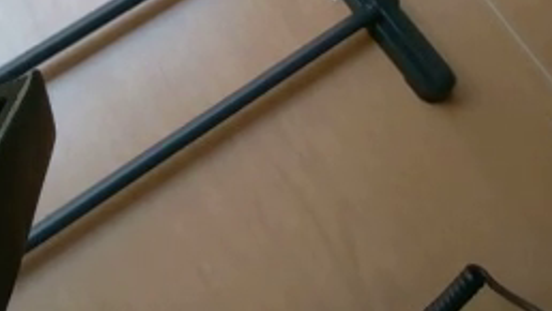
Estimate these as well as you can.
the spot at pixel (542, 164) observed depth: 0.772 m
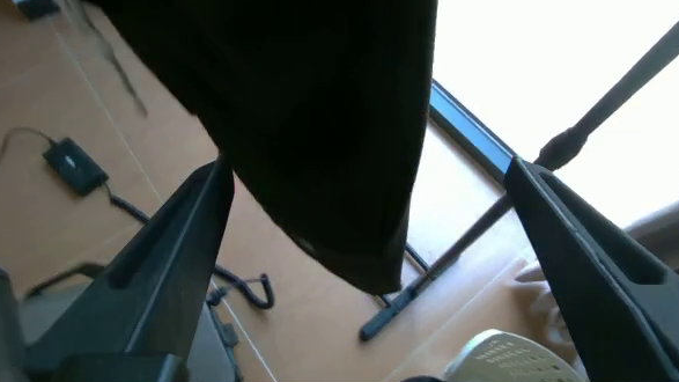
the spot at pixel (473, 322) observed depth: 1.087 m
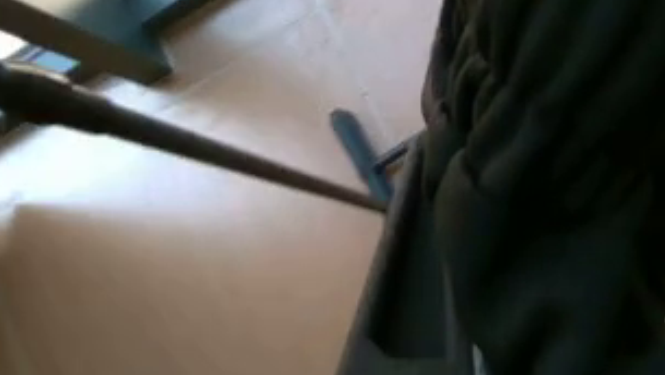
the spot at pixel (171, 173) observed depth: 1.334 m
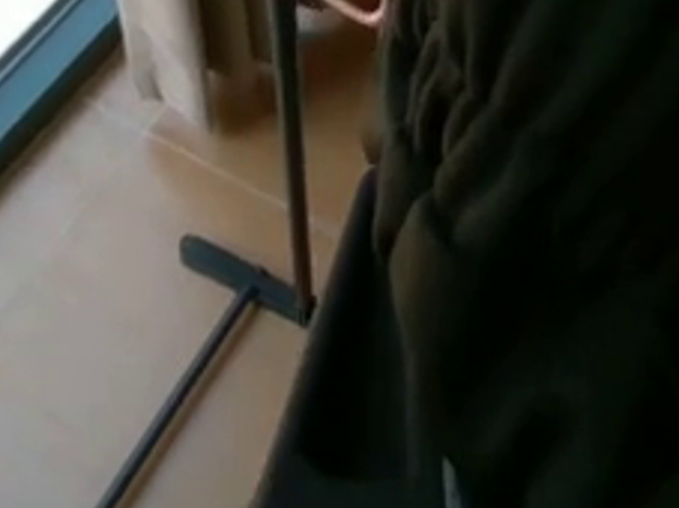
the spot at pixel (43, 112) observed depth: 1.432 m
